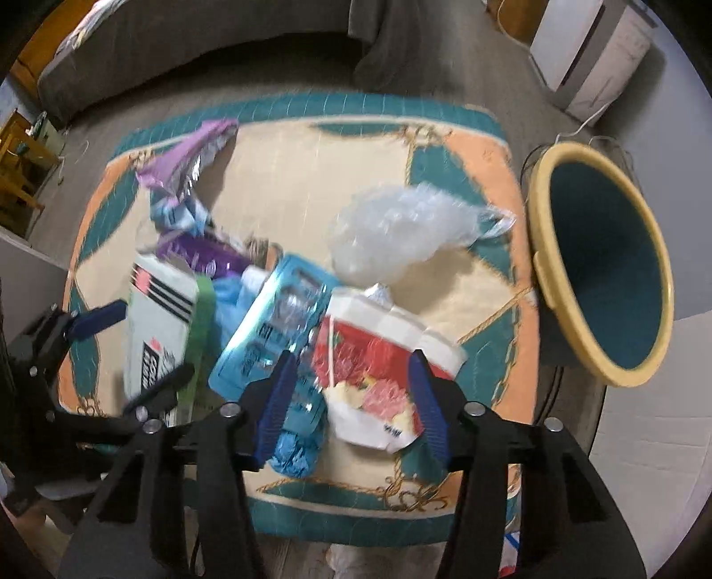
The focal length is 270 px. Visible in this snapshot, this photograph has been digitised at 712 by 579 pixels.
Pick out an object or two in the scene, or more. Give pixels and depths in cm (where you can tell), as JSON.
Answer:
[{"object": "blue blister pack", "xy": [276, 321], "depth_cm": 14.7}, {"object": "crushed red-and-white cup", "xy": [382, 356], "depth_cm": 14.6}, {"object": "bin", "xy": [600, 267]}, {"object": "clear bag", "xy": [400, 232]}]

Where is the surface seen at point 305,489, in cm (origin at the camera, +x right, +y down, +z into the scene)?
(-3.3, 14.0, 15.4)

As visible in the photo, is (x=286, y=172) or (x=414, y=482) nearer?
(x=414, y=482)

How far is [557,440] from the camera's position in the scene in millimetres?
54

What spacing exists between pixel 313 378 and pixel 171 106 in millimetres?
951

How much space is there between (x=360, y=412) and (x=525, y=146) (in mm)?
711

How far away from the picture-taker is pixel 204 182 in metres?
0.222

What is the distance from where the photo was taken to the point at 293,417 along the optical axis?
5.52 inches

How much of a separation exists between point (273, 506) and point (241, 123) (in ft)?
1.147

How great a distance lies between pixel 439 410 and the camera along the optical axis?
0.261ft

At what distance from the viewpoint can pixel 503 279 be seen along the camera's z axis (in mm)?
183

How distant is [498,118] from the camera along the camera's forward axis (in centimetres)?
53.4

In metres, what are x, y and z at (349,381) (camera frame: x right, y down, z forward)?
(-0.001, 0.048, 0.139)

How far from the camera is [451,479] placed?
147 millimetres

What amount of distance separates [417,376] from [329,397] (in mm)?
49

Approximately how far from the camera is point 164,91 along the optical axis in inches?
24.16

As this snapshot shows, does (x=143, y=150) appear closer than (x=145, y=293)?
No

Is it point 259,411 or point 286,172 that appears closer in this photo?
point 259,411
